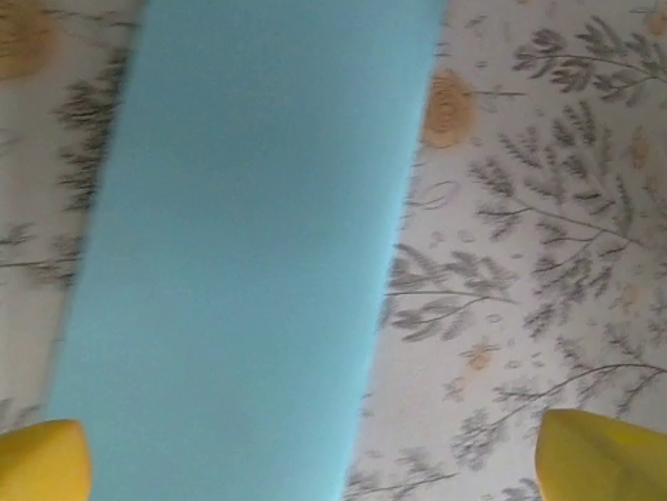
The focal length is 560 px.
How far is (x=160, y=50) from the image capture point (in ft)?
0.514

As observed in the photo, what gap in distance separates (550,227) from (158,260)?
16.5 centimetres

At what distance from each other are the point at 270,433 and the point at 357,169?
0.305ft

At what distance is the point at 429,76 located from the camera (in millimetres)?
198

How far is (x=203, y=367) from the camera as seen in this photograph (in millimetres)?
170

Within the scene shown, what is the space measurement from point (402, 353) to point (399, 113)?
0.087 m

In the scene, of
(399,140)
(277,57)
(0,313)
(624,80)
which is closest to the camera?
(0,313)

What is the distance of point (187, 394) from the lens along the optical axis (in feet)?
0.551

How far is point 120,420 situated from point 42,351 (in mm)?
30

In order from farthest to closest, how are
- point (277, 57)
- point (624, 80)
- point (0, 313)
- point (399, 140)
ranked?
point (624, 80), point (399, 140), point (277, 57), point (0, 313)

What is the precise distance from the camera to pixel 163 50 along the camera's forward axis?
15.7 cm

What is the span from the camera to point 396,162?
0.200 metres

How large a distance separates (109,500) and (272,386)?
58mm

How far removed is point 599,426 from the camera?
0.085 m

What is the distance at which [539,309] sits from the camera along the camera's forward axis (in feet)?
0.792

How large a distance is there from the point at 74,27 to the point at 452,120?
5.25 inches

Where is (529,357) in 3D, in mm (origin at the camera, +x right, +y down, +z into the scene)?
(83, 45, 240)

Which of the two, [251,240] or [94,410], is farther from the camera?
[251,240]

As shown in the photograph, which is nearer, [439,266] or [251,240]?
[251,240]

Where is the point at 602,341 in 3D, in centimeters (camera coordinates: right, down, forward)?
(12.4, 4.2, 26.4)

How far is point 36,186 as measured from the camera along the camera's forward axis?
14.3 cm

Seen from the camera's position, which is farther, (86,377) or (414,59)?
(414,59)

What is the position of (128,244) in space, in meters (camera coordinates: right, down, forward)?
(-0.059, -0.002, 0.156)
